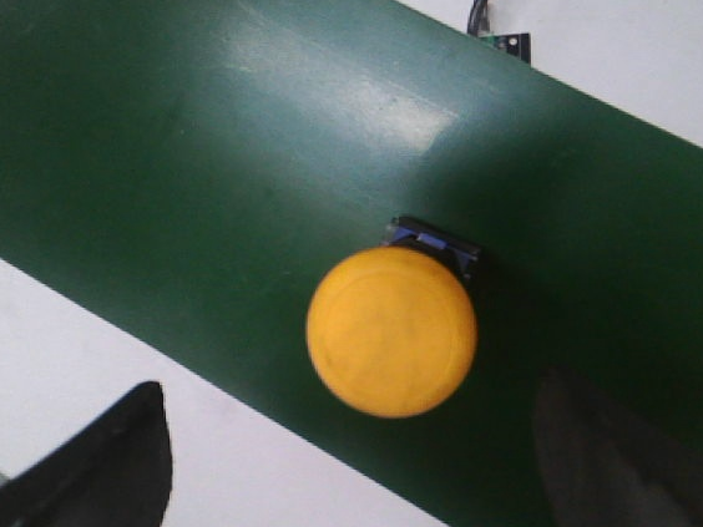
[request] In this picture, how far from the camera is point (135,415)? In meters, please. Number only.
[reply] 0.098
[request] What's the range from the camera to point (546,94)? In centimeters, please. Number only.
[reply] 19.2
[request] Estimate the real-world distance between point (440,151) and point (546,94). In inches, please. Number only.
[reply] 1.4
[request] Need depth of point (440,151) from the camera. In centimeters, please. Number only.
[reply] 20.0
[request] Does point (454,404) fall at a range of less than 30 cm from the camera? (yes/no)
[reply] Yes.
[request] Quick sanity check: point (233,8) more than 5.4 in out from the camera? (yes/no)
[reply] Yes.
